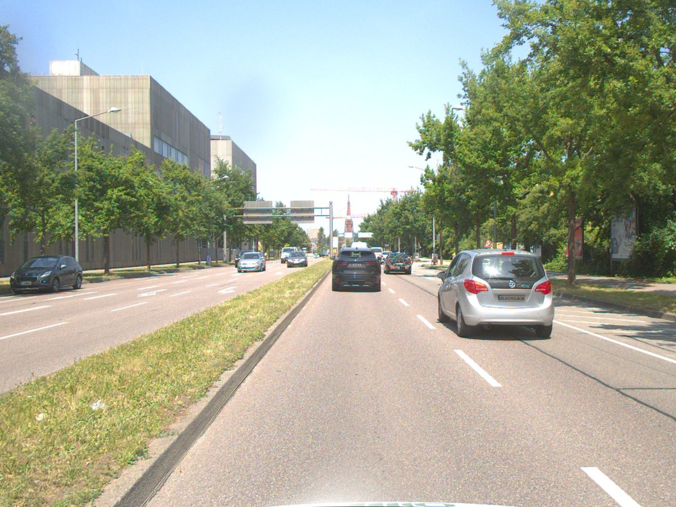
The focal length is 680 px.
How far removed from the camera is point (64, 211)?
46.1 metres

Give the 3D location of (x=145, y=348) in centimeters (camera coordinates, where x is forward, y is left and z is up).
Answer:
(875, 243, -114)

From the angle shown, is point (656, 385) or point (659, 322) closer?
point (656, 385)

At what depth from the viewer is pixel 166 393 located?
644cm

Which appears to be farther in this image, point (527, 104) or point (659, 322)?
point (527, 104)

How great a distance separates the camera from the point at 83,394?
20.8 ft

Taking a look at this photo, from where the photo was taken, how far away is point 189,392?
21.2 feet

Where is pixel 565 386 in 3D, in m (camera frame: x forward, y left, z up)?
(7.90, -2.66, -1.49)

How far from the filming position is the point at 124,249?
239 feet

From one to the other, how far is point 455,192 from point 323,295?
24.7 m

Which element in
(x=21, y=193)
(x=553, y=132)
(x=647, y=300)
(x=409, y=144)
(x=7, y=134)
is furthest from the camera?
(x=409, y=144)

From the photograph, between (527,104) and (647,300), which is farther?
(527,104)

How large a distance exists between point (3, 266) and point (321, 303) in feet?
116

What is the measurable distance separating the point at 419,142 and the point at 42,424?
1422 inches

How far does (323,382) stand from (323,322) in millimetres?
6869

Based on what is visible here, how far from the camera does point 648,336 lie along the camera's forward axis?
1269 cm

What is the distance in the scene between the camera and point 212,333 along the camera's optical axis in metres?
10.8

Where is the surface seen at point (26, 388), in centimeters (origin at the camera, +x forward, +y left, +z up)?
(755, 338, -139)

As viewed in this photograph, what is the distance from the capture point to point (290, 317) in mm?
14690

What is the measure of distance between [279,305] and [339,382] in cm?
818

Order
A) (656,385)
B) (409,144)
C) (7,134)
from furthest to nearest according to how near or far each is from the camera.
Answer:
(409,144) > (7,134) > (656,385)

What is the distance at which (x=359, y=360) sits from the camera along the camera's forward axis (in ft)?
31.8

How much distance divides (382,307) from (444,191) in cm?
3903
